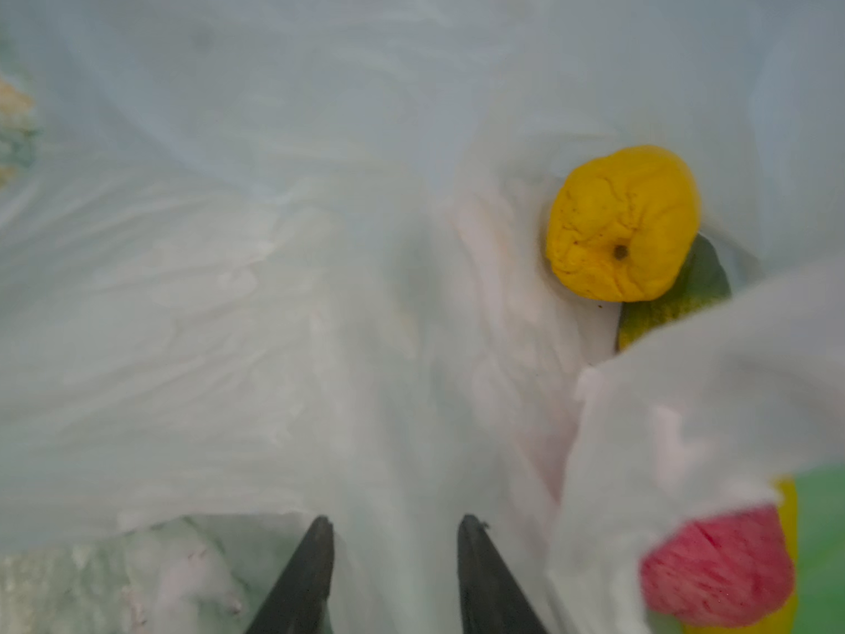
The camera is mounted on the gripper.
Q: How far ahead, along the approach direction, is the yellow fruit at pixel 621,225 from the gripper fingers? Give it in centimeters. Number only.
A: 10.3
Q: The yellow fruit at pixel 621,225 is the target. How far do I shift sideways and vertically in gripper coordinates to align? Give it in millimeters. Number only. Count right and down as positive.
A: [+103, -49]
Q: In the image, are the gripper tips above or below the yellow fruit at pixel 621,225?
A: below
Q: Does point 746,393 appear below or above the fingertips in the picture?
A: above
